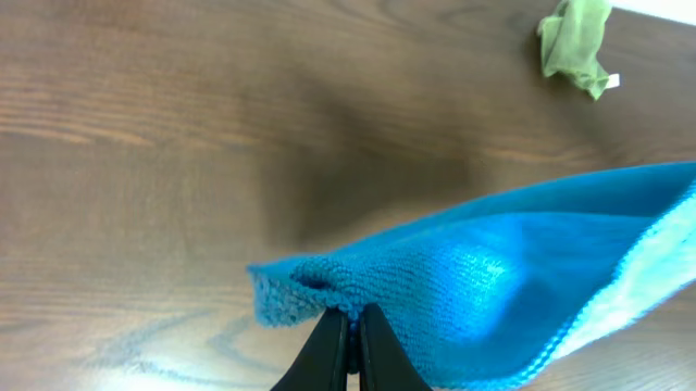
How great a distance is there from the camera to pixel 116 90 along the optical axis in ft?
1.303

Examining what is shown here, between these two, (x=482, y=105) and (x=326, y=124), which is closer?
(x=326, y=124)

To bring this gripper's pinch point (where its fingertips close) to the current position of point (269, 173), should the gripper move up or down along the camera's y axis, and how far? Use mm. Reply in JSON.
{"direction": "up", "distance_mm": 61}

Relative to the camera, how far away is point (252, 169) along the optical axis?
422 mm

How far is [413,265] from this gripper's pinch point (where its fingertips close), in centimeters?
2.8

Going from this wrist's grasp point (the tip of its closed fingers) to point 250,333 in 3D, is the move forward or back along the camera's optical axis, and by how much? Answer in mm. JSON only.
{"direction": "forward", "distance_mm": 283}

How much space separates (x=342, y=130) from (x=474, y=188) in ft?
0.686

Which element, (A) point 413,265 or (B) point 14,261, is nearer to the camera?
(A) point 413,265

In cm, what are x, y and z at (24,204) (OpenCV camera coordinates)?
(-32.3, 0.9, 34.6)

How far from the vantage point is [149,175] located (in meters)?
0.386

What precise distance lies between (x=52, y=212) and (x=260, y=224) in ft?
0.670

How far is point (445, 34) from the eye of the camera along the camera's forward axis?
1.859 feet

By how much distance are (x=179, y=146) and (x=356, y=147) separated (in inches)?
8.40

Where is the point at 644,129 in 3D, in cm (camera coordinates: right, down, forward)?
(55.3, -12.5, 65.9)

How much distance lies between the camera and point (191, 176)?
1.310ft

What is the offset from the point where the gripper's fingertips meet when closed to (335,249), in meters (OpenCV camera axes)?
(-0.018, 0.031, 0.333)

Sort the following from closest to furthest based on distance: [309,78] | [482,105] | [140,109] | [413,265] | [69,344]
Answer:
[413,265], [69,344], [140,109], [309,78], [482,105]

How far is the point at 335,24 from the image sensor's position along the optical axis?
0.507 metres

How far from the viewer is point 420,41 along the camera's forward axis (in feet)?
1.793

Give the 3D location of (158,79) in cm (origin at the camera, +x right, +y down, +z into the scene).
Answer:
(-22.7, -13.7, 41.3)

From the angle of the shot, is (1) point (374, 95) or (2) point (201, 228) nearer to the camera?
(2) point (201, 228)

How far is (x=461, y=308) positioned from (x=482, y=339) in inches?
0.58

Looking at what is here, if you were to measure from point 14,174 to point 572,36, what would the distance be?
31.10 inches

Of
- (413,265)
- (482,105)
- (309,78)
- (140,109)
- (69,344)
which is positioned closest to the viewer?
(413,265)

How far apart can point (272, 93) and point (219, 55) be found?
81 millimetres

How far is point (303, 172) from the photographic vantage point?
17.30 inches

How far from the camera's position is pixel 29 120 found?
365 mm
